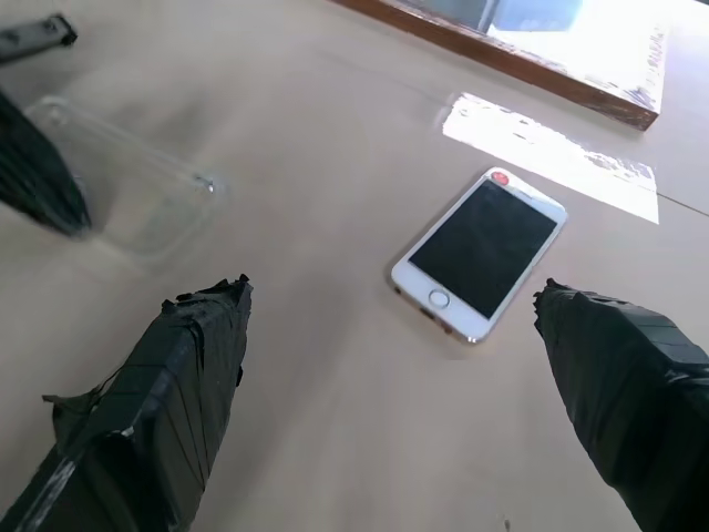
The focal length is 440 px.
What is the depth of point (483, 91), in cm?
30.9
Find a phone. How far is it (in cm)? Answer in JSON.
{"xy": [479, 251], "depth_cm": 22.4}
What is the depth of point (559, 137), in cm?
29.0
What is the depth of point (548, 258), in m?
0.228
